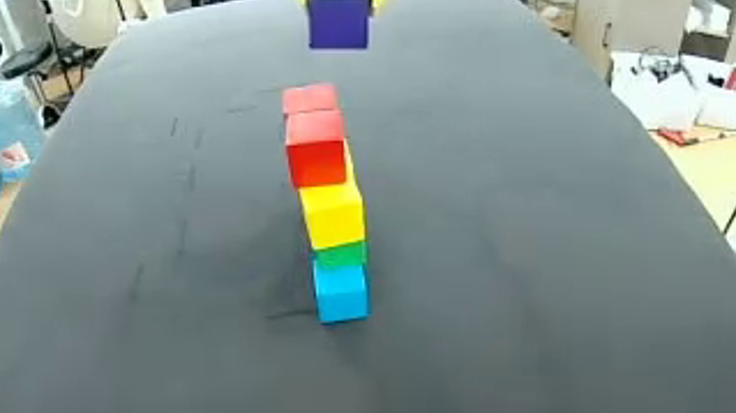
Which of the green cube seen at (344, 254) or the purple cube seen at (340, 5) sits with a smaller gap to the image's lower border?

The green cube.

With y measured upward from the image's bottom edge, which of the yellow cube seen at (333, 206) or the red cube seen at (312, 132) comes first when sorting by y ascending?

The yellow cube.

